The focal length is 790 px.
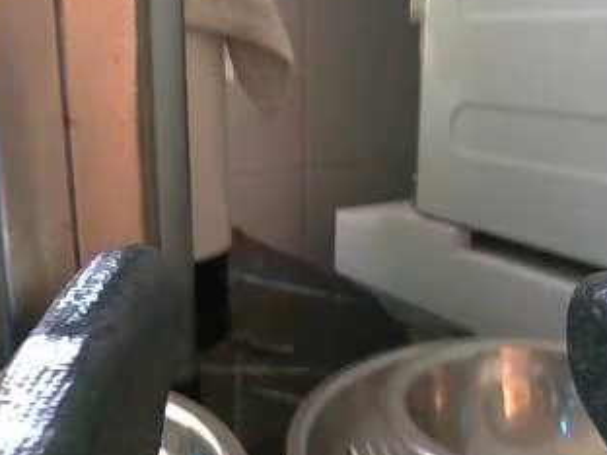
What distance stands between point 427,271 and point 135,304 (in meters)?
0.47

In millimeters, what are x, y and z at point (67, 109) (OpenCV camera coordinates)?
(-97, -48, 316)

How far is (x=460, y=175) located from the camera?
0.51m

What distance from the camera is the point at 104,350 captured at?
70mm

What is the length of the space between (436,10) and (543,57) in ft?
0.29

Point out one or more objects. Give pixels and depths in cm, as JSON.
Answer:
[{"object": "knife block", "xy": [49, 51], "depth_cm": 31.2}]

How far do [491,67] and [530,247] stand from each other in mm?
111

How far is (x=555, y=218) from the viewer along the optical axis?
1.487 ft

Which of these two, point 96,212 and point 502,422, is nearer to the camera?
point 502,422

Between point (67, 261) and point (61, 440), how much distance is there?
0.938 feet

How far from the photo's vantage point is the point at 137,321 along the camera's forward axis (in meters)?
0.08

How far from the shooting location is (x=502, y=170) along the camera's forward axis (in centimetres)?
48.3

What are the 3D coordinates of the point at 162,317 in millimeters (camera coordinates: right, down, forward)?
(-15, 10, 84)

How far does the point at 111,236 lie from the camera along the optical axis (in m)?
0.33

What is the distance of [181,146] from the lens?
0.35 meters

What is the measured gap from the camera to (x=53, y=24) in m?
0.31

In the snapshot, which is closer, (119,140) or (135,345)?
(135,345)

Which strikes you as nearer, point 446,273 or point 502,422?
point 502,422
